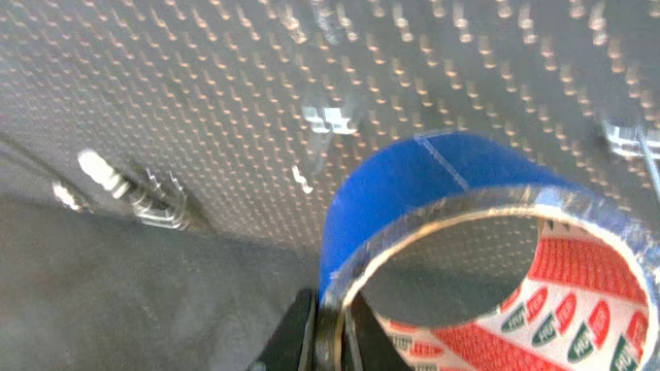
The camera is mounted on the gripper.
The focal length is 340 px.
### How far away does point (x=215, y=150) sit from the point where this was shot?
28.4 centimeters.

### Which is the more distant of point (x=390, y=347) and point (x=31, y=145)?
Point (x=31, y=145).

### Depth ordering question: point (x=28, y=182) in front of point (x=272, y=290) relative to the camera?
No.

